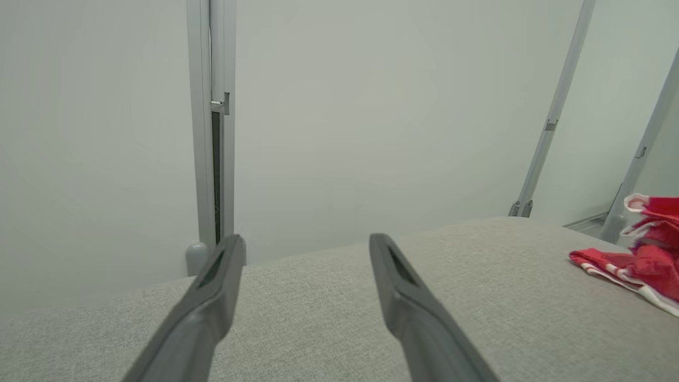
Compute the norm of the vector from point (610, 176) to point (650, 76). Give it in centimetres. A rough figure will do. About 41cm.
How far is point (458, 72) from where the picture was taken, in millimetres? About 791mm.
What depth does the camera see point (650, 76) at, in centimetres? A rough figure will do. About 132cm.
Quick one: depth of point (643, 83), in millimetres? About 1310mm.
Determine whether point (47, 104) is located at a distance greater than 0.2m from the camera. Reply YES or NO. YES.
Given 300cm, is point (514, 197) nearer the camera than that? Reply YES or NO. YES.
